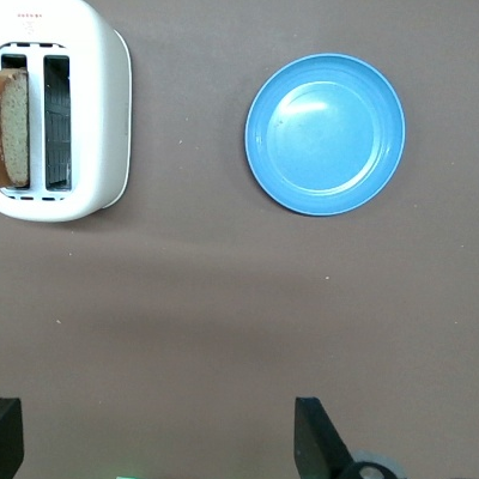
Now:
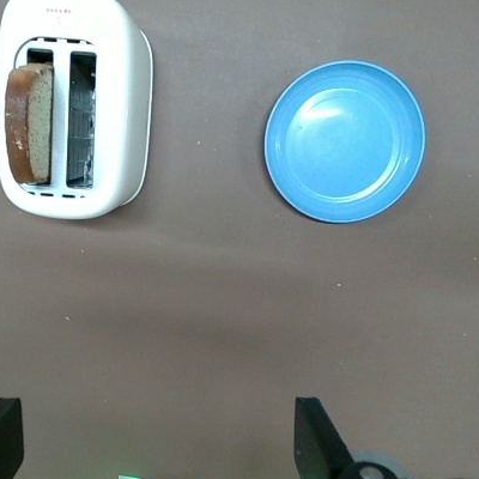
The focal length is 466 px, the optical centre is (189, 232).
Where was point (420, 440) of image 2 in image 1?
[416, 430]
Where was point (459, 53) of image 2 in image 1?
[435, 41]
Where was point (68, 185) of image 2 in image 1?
[48, 187]
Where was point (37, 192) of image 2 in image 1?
[17, 196]
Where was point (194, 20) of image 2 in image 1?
[170, 20]
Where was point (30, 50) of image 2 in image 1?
[4, 56]
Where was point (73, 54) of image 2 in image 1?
[47, 58]
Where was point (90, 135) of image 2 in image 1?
[70, 138]
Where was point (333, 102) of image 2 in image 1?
[312, 95]
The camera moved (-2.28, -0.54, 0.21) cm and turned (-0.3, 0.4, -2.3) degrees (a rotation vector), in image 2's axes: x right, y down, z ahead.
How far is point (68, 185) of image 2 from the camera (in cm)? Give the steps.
Same point in image 1: (48, 187)
Lens distortion: small
Without the rotation = (48, 187) rotated by (0.3, -0.4, 2.3) degrees = (46, 179)
Parallax in x = 46 − 68 = -22 px
Pixels from centre = 46 − 189 = -143 px
Depth = (focal length × move right − pixels from centre × move ahead) / parallax = (466 × (-2.28) − (-143) × 0.21) / (-22) = (-1062.48 − (-30.03)) / (-22) = -1032.45 / (-22) = 46.9 cm
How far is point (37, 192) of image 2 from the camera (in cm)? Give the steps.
Same point in image 1: (17, 196)
Lens distortion: small
Without the rotation = (17, 196) rotated by (0.3, -0.4, 2.3) degrees = (15, 186)
Parallax in x = 15 − 37 = -22 px
Pixels from centre = 15 − 189 = -174 px
Depth = (focal length × move right − pixels from centre × move ahead) / parallax = (466 × (-2.28) − (-174) × 0.21) / (-22) = (-1062.48 − (-36.54)) / (-22) = -1025.94 / (-22) = 46.6 cm
